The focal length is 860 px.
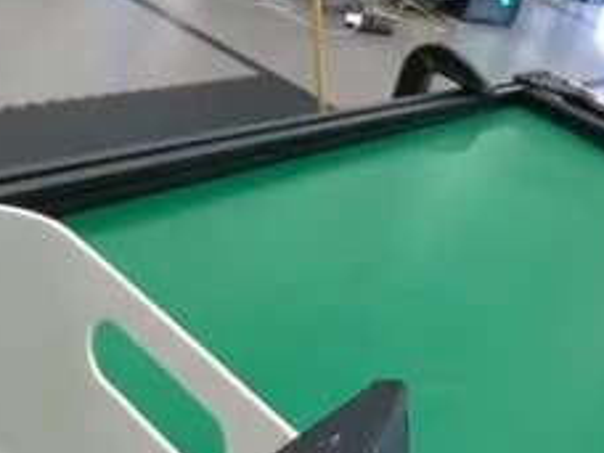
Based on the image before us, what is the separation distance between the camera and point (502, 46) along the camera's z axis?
438.8cm

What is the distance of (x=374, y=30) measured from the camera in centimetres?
402.5

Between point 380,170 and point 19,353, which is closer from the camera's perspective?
point 19,353

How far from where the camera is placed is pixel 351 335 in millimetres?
382

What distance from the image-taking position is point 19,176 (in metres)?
0.410

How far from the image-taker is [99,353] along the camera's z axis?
336mm

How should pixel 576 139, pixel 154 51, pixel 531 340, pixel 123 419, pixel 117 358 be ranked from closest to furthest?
1. pixel 123 419
2. pixel 117 358
3. pixel 531 340
4. pixel 576 139
5. pixel 154 51

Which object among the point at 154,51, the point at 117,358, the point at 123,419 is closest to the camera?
the point at 123,419

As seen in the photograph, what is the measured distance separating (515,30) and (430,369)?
15.375 feet

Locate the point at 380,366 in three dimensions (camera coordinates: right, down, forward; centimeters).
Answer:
(3.4, 6.0, 36.5)

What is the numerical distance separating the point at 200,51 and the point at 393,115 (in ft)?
8.733

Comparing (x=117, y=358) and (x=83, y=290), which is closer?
(x=83, y=290)

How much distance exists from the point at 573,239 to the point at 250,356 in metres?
0.267

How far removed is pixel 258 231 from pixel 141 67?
8.411ft

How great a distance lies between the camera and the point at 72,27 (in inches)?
120.81

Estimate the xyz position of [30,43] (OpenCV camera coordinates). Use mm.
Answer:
(-803, -552, 2862)

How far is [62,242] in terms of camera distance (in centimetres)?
24.3

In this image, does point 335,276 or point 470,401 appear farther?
point 335,276

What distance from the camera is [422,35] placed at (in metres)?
4.126

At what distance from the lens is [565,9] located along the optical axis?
17.284 ft

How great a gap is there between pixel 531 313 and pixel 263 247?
141 millimetres

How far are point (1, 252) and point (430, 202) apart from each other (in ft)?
1.057

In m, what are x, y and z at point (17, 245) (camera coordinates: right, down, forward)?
(-0.074, 0.006, 0.248)
